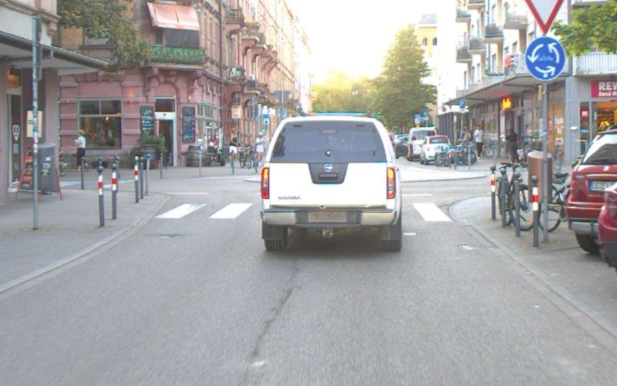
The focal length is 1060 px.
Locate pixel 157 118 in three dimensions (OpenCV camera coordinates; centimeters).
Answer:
(-694, -328, 4943)

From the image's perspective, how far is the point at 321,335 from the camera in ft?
27.0

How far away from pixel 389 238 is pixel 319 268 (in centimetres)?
166

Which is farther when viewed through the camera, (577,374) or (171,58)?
(171,58)

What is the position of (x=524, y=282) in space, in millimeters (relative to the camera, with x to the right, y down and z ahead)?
(2274, 897, 11064)

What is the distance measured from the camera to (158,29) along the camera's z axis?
50.0m

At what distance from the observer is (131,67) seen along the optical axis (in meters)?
48.7

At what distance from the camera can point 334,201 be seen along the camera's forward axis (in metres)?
13.3

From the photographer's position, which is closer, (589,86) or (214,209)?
(214,209)

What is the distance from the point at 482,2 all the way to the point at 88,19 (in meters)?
30.6

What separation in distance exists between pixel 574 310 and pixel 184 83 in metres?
42.2

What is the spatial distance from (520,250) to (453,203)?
910cm

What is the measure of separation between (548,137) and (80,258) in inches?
1568

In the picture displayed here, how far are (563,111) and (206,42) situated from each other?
20483 millimetres

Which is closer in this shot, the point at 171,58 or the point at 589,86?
the point at 589,86

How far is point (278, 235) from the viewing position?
553 inches

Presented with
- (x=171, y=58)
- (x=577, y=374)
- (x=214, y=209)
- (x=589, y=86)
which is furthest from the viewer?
(x=171, y=58)

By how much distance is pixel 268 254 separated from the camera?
13.7 metres

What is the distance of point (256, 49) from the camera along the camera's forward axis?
79.8m

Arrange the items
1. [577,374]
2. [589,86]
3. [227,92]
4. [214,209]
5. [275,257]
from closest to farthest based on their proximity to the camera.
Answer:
[577,374] → [275,257] → [214,209] → [589,86] → [227,92]

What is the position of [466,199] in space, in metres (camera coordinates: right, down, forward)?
(3.58, 0.14, 23.80)

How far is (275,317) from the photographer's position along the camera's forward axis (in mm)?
9071

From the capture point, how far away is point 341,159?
523 inches
